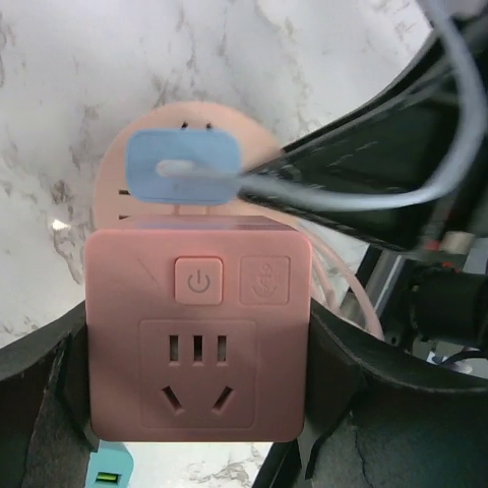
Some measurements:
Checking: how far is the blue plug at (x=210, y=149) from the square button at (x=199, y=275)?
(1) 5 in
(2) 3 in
2
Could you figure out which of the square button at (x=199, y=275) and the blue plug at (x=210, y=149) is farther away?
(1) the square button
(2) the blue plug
2
